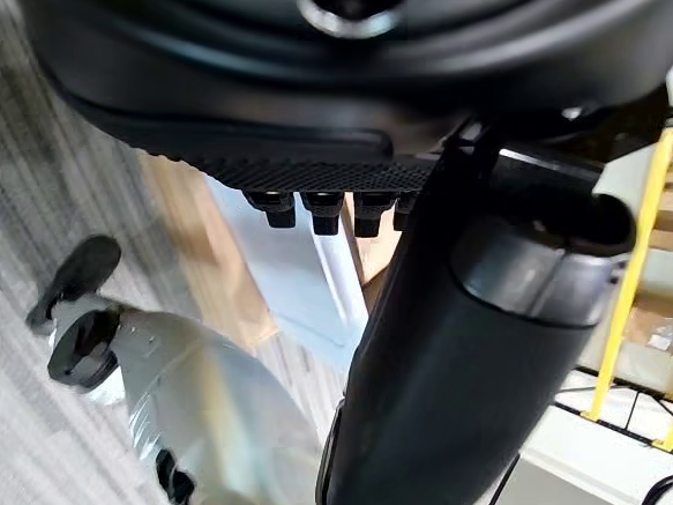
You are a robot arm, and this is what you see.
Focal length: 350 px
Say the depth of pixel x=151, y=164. 616 millimetres
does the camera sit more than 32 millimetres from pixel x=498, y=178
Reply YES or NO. YES
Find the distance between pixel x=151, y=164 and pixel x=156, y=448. 523 millimetres
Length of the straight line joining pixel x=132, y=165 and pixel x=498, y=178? 667 millimetres
